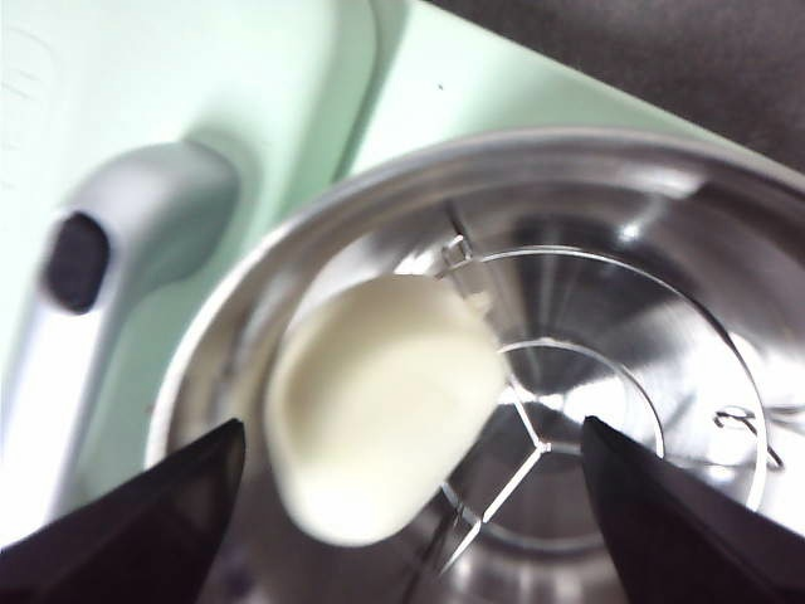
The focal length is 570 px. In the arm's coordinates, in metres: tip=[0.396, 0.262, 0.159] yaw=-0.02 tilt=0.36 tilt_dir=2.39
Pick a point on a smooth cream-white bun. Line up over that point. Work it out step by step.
Smooth cream-white bun: pixel (377, 404)
Going straight down, the gripper lands at: (421, 430)
Offset right in the picture ≈ -0.009 m
Offset up in the picture ≈ 0.007 m
Picture right, in the arm's axes = (cos(yaw), sin(yaw)) = (cos(-0.02), sin(-0.02)) = (1.000, -0.020)
Picture up, in the arm's axes = (-sin(yaw), cos(yaw)) = (0.020, 1.000)
Move = offset right × picture right + offset up × picture up = -0.009 × (1.000, -0.020) + 0.007 × (0.020, 1.000) = (-0.009, 0.007) m
New position = tip + move = (0.396, 0.262) + (-0.009, 0.007) = (0.387, 0.269) m
Distance to move = √((-0.009)² + 0.007²) = 0.011 m
Lined up before moving (within 0.02 m)? 0.011 < 0.02, so yes
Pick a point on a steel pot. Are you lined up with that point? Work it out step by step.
Steel pot: pixel (629, 157)
Going straight down, the gripper lands at: (421, 430)
Offset right in the picture ≈ 0.041 m
Offset up in the picture ≈ 0.060 m
Picture right, in the arm's axes = (cos(yaw), sin(yaw)) = (cos(-0.02), sin(-0.02)) = (1.000, -0.020)
Picture up, in the arm's axes = (-sin(yaw), cos(yaw)) = (0.020, 1.000)
Move = offset right × picture right + offset up × picture up = 0.041 × (1.000, -0.020) + 0.060 × (0.020, 1.000) = (0.042, 0.059) m
New position = tip + move = (0.396, 0.262) + (0.042, 0.059) = (0.438, 0.321) m
Distance to move = √(0.042² + 0.059²) = 0.072 m
Lined up (within 0.02 m)? 0.072 ≥ 0.02, so no
